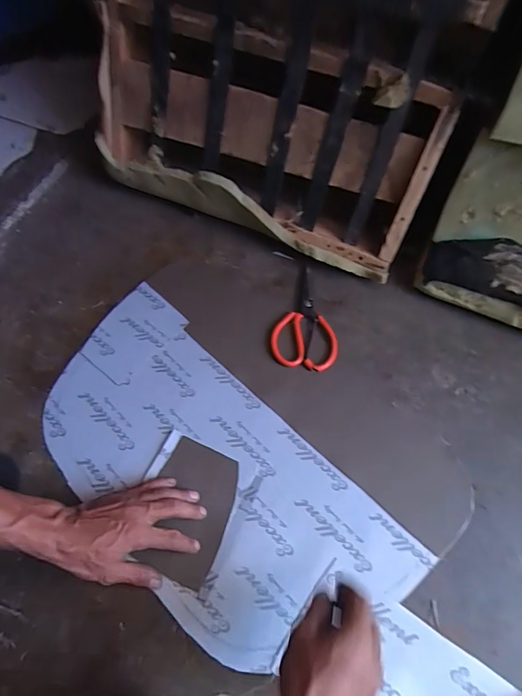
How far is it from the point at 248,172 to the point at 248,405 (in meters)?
0.392

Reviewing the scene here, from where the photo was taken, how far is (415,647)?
46.6 centimetres

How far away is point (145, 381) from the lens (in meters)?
0.605

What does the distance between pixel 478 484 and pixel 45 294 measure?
2.346 ft

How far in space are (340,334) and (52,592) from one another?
0.511 meters

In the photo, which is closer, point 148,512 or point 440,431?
point 148,512

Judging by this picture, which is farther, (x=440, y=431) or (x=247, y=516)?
(x=440, y=431)

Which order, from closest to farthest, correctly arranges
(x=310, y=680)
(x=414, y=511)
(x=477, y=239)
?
(x=310, y=680) < (x=414, y=511) < (x=477, y=239)

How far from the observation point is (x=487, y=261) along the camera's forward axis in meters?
0.621

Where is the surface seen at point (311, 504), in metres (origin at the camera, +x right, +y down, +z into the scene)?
(0.066, 0.206, 0.533)

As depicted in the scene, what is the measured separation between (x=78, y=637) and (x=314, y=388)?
0.418 meters

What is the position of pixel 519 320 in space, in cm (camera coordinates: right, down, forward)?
(40.9, -4.4, 64.5)

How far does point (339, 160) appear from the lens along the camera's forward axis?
2.040ft

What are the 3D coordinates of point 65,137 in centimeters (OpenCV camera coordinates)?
(-39.4, -42.4, 81.9)

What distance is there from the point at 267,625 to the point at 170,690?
0.393 feet

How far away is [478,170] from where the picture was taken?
0.568 m

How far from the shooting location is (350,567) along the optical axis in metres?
0.500

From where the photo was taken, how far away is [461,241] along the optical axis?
62.2 cm

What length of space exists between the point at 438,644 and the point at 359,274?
1.709ft

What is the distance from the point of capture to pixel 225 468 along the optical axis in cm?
54.6

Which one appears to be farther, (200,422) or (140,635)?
(200,422)

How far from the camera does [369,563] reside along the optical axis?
505mm

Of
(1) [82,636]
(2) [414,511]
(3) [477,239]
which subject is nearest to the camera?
(1) [82,636]
